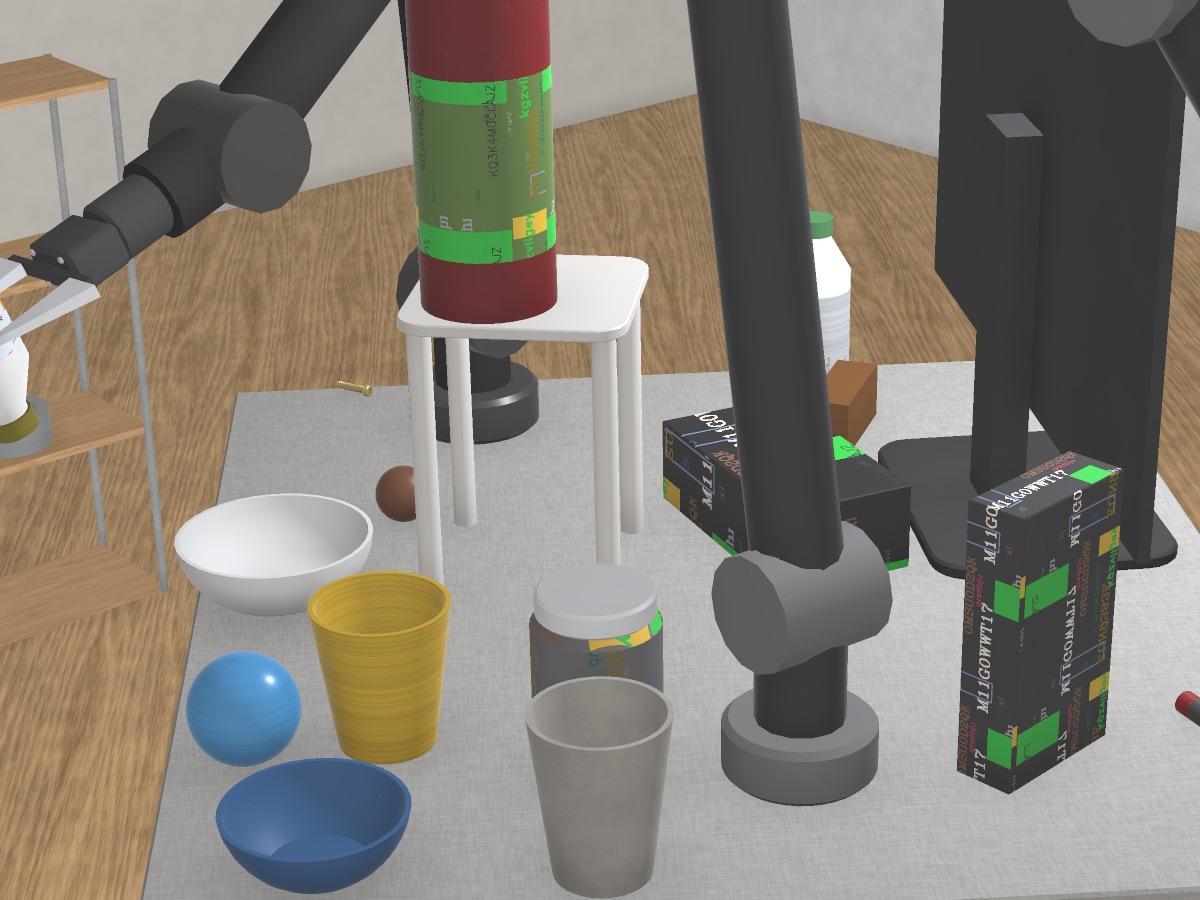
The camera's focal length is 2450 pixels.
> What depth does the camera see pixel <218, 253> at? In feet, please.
15.8
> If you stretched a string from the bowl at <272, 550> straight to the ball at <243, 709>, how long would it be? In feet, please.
0.9
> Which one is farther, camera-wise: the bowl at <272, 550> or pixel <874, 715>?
bowl at <272, 550>
